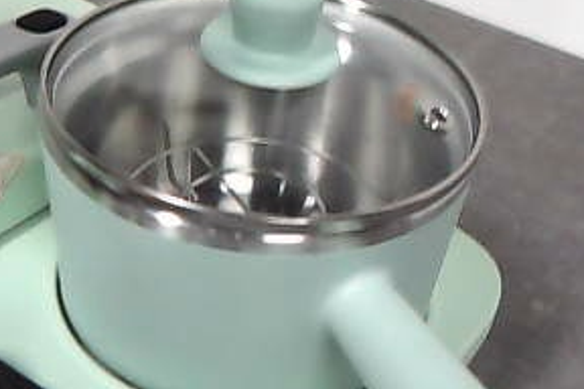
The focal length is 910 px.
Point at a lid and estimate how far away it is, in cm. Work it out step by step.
Location: (187, 92)
Edges: (43, 104), (477, 104)
Size in pixels = 477 − 43 = 434 px
Physical size ≈ 15.6 cm
Depth = focal length × physical size / size in pixels = 910 × 15.6 / 434 = 32.7 cm
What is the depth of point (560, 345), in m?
0.459
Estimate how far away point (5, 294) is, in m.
0.364
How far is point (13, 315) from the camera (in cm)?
35.6
